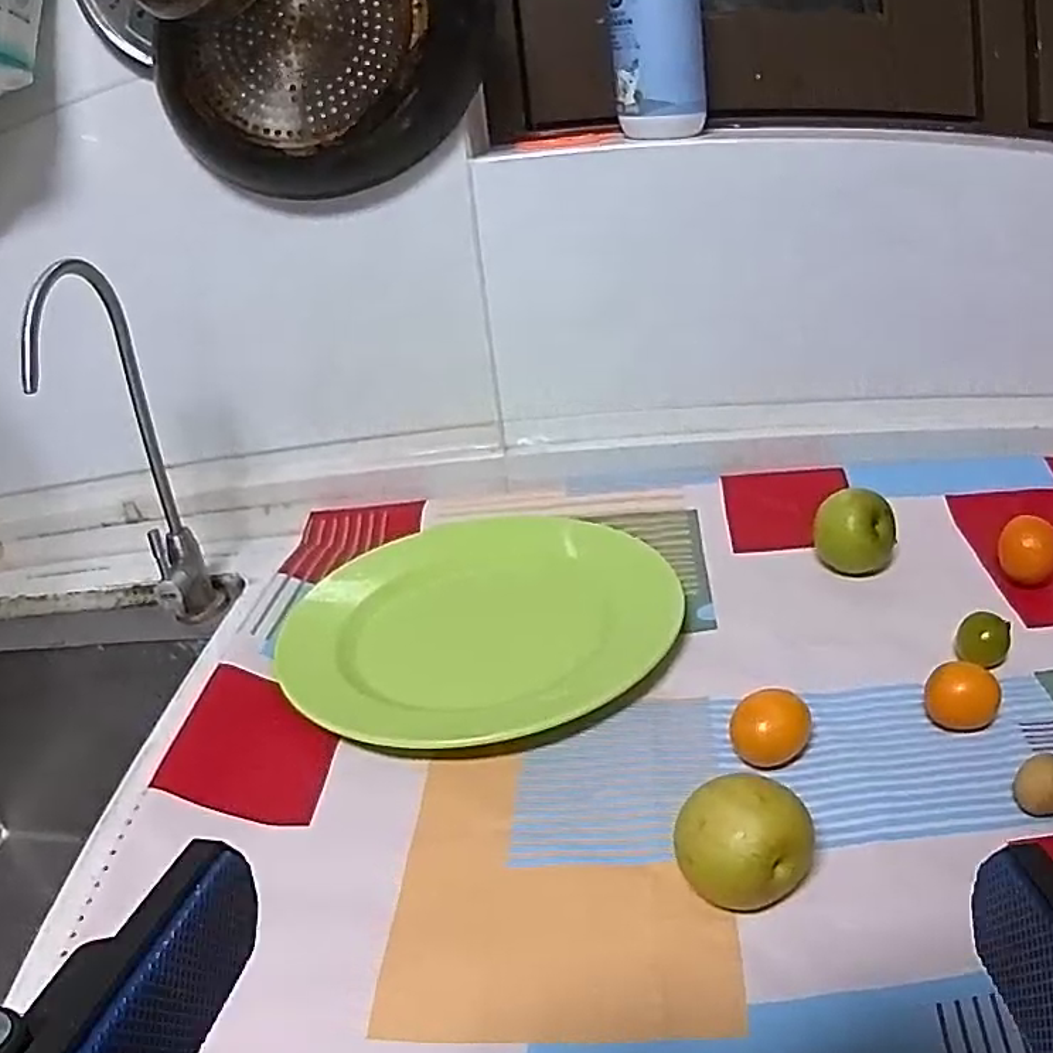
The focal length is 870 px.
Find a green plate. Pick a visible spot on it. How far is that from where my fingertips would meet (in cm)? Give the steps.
Where the fingertips would meet: pixel (613, 827), depth ≈ 13.1 cm
Green plate: pixel (479, 630), depth ≈ 47.2 cm
Forward = object depth − fingertip depth = 47.2 − 13.1 = 34.1 cm
Right of the fingertips ≈ -7.4 cm
Down from the fingertips ≈ -1.8 cm
Distance = √(forward² + right² + down²) = √(34.1² + (-7.4)² + (-1.8)²) = 34.9 cm
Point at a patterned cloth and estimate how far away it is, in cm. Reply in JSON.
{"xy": [624, 998], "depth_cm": 27.3}
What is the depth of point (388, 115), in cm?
45.5
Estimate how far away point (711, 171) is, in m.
0.513
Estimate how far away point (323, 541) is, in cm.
57.0
